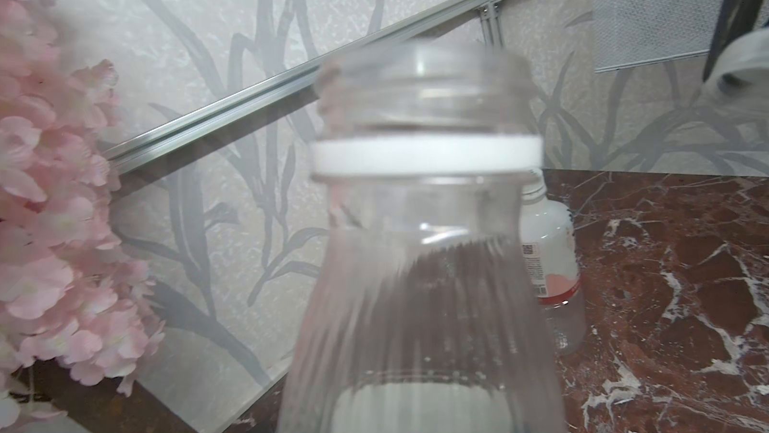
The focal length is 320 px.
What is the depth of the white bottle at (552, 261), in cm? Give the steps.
Actual span ≈ 5.3 cm
Endpoints: (526, 266), (575, 257)
Span in the image = √((575 - 526)² + (266 - 257)²) = 50 px
Depth = focal length · actual span / span in the image = 320 · 5.3 / 50 = 33.9 cm
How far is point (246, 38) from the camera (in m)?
0.485
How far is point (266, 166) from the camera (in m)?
0.536
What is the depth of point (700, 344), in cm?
37.3
